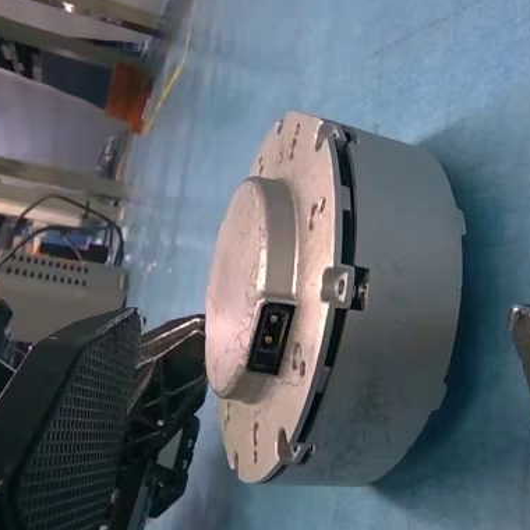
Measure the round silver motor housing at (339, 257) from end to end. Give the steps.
True span ≈ 7.6 cm
Opposite edges: (302, 482), (361, 132)
Span in pixels = √((361 − 302)² + (482 − 132)²) = 355 px
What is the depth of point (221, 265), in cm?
14.3
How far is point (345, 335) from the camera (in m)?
0.106
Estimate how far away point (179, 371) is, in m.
0.189
